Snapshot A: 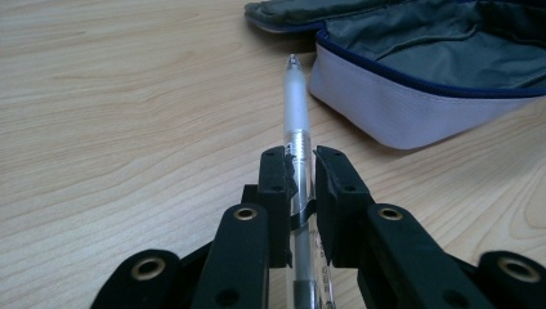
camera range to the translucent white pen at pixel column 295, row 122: 4.9 in
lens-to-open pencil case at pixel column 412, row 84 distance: 5.4 in
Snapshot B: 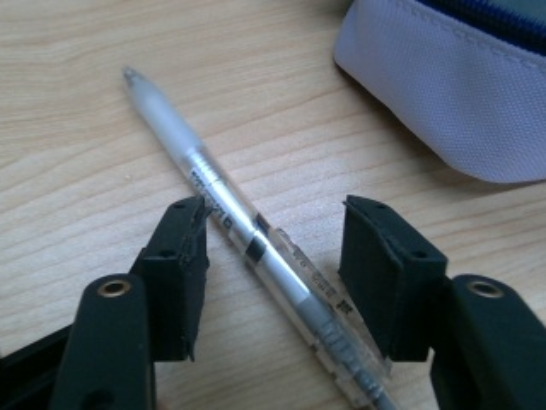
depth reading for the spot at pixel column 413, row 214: 4.9 in
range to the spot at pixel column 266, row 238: 4.2 in
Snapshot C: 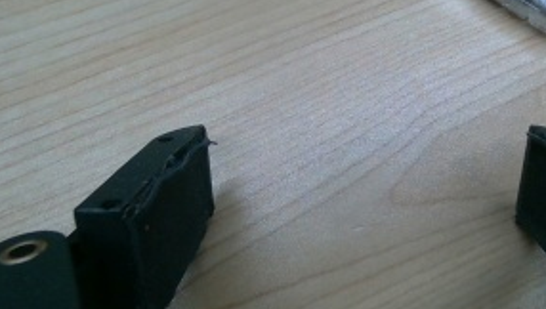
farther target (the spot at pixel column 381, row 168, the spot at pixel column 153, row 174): the spot at pixel column 381, row 168
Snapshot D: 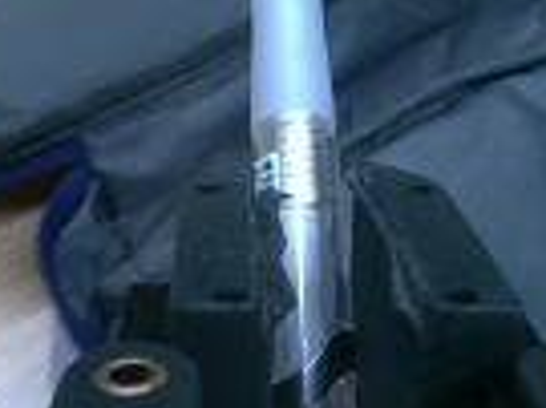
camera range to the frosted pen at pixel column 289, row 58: 5.2 in
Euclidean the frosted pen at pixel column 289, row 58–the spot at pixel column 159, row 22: 3.8 in
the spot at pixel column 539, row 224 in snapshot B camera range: 5.0 in
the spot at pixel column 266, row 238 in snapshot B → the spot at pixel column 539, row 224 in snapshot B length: 3.6 in
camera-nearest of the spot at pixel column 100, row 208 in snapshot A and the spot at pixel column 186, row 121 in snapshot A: the spot at pixel column 100, row 208 in snapshot A
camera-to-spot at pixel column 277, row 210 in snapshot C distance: 4.2 in
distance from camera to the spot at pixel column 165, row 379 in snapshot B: 3.7 in
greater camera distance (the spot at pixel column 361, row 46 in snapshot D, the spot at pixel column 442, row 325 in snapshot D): the spot at pixel column 361, row 46 in snapshot D
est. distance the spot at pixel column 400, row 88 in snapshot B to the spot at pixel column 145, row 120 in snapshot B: 3.4 in
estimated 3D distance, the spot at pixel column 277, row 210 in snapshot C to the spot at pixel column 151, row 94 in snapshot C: 2.0 in
